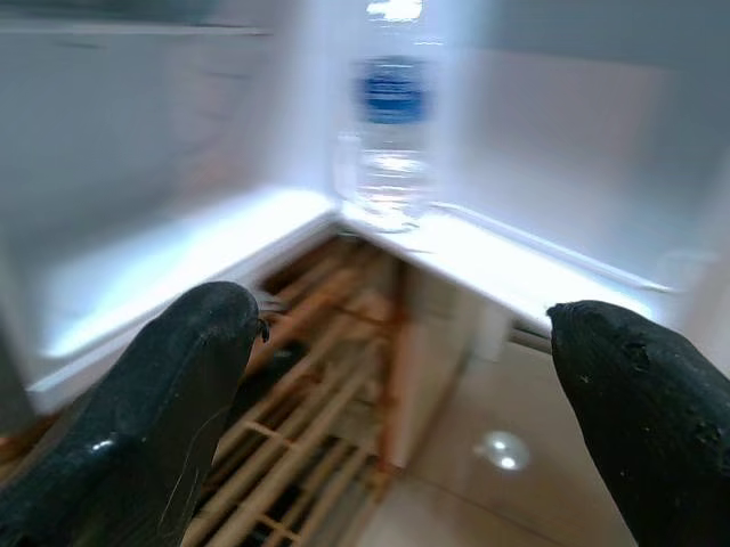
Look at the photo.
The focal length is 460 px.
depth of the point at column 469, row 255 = 15.0 inches
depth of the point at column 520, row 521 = 34.7 inches
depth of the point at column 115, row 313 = 13.5 inches
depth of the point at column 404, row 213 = 16.8 inches
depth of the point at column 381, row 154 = 15.7 inches
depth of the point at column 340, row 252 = 18.9 inches
